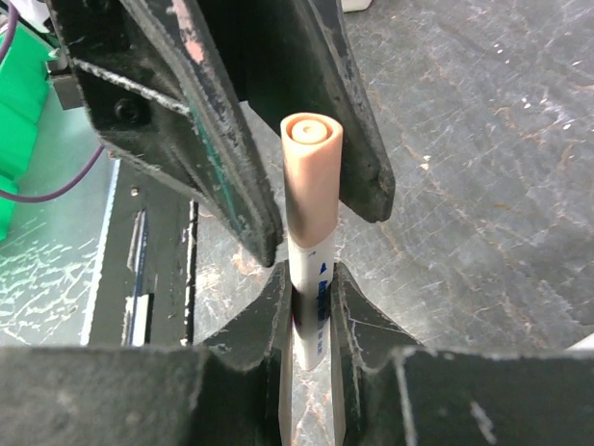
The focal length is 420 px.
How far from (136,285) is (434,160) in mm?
284

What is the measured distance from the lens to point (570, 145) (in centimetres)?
24.7

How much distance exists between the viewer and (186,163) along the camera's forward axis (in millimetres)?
113

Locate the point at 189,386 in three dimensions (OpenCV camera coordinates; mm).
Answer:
(-9, 14, 36)

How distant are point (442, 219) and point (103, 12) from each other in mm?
221

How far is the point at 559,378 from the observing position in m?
0.032

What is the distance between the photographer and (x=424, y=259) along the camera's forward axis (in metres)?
0.262

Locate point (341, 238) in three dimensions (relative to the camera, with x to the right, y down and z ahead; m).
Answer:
(0.033, 0.011, 0.303)

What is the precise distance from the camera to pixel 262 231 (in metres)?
0.087

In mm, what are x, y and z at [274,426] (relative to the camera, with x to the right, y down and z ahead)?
(-4, 34, 69)

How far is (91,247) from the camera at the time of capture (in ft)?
1.502

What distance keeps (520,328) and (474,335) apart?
0.079 feet

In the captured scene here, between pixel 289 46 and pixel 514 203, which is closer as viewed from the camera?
pixel 289 46

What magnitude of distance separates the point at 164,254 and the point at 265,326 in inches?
12.87

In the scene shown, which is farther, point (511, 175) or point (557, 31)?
point (557, 31)

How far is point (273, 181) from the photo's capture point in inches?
14.44

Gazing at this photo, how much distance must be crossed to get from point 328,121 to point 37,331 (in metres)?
0.462

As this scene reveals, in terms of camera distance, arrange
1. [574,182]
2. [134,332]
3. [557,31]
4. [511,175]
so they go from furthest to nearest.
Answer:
[134,332], [557,31], [511,175], [574,182]

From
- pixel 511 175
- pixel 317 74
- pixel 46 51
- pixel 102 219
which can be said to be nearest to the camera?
pixel 317 74

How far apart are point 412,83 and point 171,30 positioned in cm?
29.1

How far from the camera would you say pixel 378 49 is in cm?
37.8

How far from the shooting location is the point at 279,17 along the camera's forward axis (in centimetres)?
10.9
